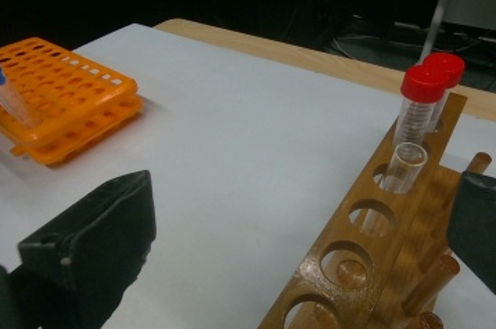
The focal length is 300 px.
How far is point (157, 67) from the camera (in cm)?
45.3
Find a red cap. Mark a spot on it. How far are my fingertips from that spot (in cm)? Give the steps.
Where the fingertips would meet: at (293, 183), depth ~ 11.2 cm
Red cap: at (424, 86), depth ~ 14.7 cm
Ahead = object depth - fingertip depth = 14.7 - 11.2 = 3.5 cm
Right of the fingertips ~ 6.7 cm
Down from the fingertips ~ -4.5 cm
Total distance = sqrt(ahead**2 + right**2 + down**2) = sqrt(3.5**2 + 6.7**2 + (-4.5)**2) = 8.8 cm
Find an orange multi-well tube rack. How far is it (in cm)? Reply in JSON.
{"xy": [79, 96], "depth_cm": 31.7}
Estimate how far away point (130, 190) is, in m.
0.072
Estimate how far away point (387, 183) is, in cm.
15.9
